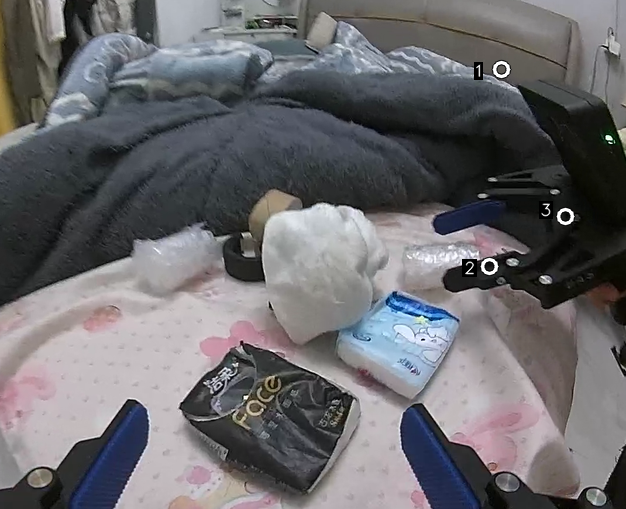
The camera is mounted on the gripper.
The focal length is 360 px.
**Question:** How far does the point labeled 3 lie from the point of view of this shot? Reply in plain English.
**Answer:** Looks like 195 millimetres.

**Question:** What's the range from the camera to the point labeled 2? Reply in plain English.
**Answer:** The depth is 207 millimetres.

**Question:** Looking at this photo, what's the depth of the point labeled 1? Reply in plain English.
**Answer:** Maybe 1354 millimetres.

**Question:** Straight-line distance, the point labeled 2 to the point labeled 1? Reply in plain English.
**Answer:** About 1648 millimetres, straight-line.

